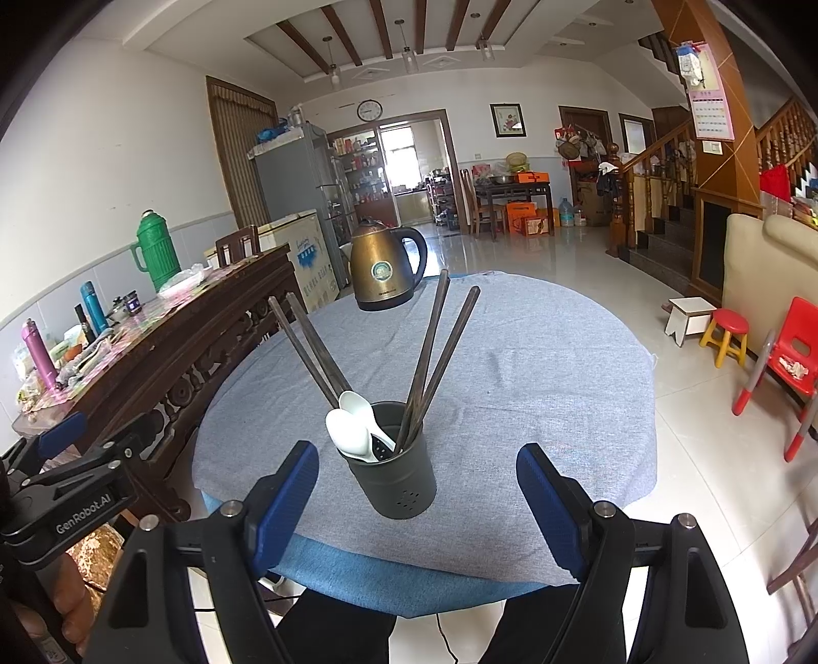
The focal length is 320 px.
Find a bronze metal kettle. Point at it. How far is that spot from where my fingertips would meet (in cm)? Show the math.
Where the fingertips would meet: at (416, 446), depth ≈ 12.9 cm
Bronze metal kettle: at (384, 282), depth ≈ 76.2 cm
Forward = object depth - fingertip depth = 76.2 - 12.9 = 63.3 cm
Right of the fingertips ≈ -7.4 cm
Down from the fingertips ≈ -23.0 cm
Distance = sqrt(forward^2 + right^2 + down^2) = sqrt(63.3^2 + (-7.4)^2 + (-23.0)^2) = 67.8 cm
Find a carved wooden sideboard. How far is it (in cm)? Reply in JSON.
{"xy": [172, 372], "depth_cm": 48.6}
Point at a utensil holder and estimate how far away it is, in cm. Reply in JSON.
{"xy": [399, 485], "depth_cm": 26.4}
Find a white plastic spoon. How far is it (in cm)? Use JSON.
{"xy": [350, 436], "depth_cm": 25.0}
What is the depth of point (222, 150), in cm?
187.5
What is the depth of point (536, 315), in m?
0.61
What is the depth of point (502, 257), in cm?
306.1
